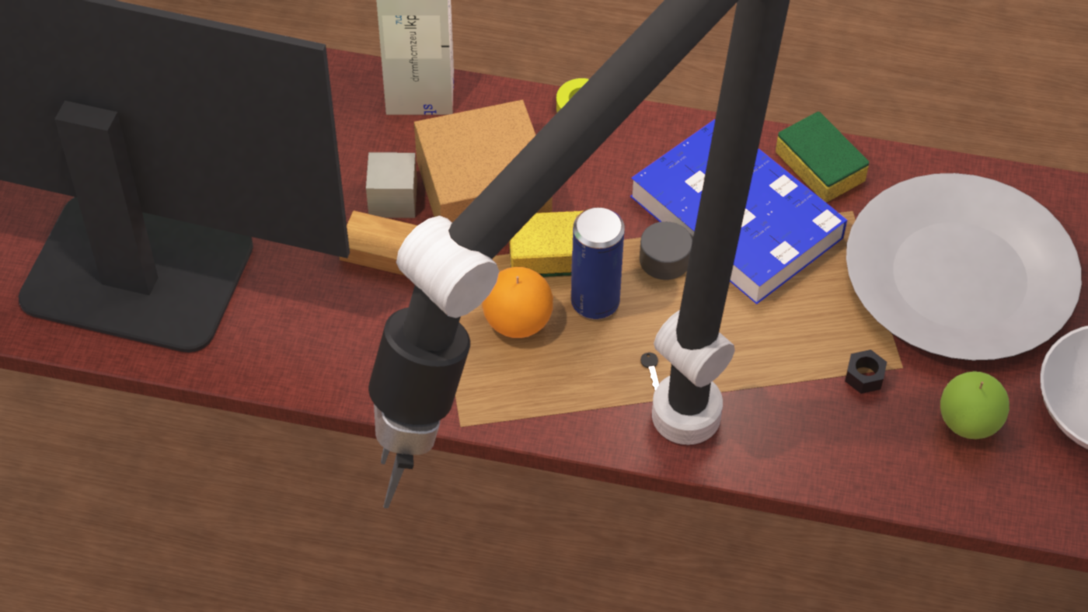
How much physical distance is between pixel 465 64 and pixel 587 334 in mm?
1237

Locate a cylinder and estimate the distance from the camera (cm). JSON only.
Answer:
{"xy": [665, 250], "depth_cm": 219.1}

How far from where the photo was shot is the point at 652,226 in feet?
7.252

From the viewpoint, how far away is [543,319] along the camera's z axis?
212.9 centimetres

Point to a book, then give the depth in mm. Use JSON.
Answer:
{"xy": [770, 220], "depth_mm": 2216}

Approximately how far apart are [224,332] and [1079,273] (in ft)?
3.018

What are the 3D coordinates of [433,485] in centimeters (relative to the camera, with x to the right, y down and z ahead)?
(-15.5, 25.2, 284.9)

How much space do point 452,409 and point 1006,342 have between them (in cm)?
58.7

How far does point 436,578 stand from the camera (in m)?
2.764

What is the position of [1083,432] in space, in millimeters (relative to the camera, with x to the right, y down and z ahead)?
(556, 131, 2093)

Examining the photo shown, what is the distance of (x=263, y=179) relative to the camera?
200.2 centimetres

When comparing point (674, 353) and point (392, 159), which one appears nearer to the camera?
point (674, 353)

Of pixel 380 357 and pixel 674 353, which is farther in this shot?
pixel 674 353

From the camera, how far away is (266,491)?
9.324ft

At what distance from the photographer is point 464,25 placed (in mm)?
3368

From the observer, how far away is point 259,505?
2.829 m

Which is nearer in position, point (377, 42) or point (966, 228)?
point (966, 228)

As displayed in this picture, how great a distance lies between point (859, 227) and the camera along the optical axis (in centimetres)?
222.5

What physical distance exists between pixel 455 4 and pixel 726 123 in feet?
5.662
